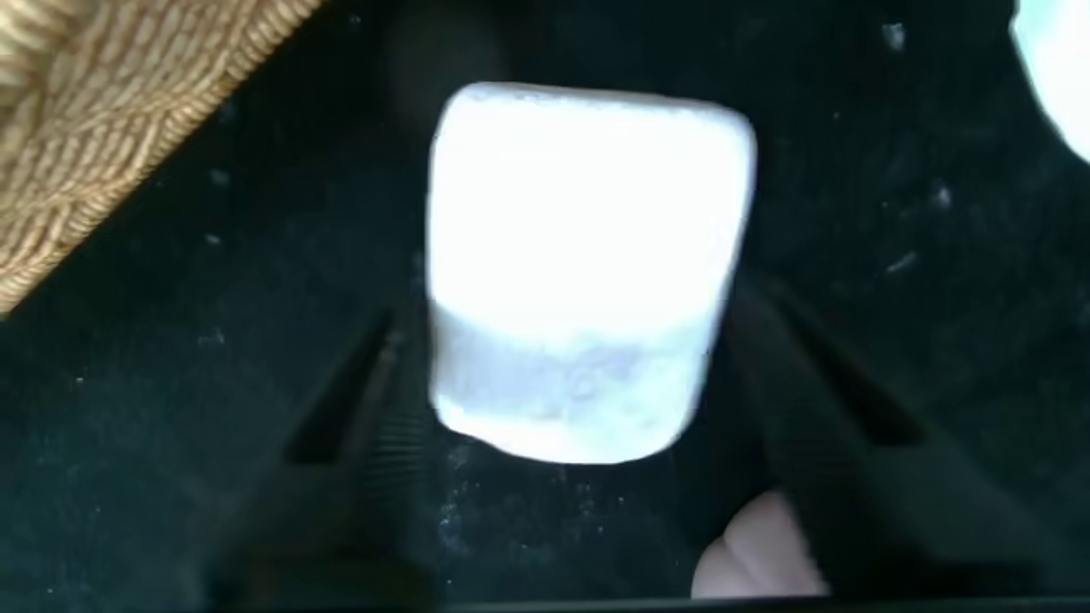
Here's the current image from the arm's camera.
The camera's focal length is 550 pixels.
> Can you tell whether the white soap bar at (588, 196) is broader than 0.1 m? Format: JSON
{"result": false}
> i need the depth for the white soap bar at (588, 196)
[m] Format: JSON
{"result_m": 0.100}
